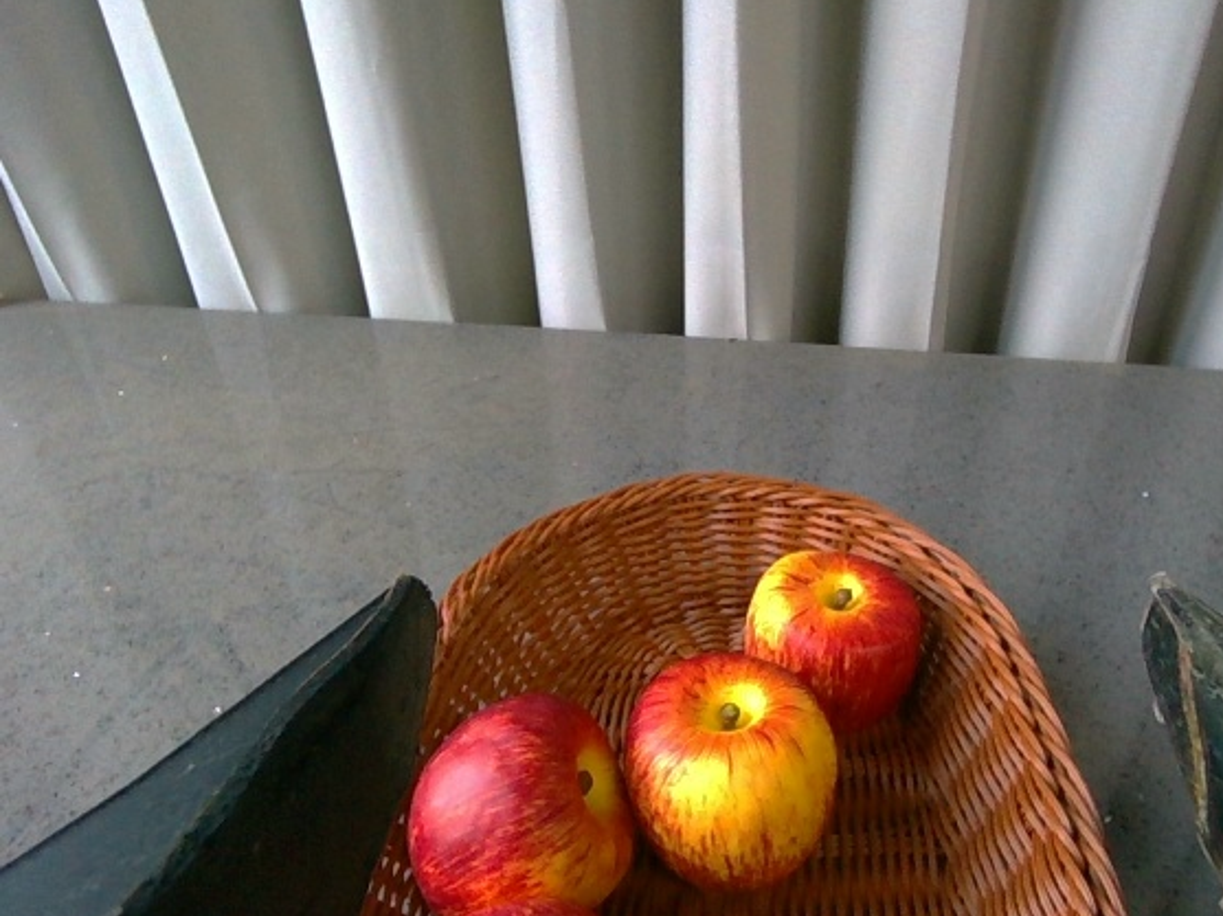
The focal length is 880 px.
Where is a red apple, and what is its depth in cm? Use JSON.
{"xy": [831, 616], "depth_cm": 33.7}
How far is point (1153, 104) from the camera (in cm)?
56.9
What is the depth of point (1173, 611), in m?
0.093
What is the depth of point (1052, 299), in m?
0.666
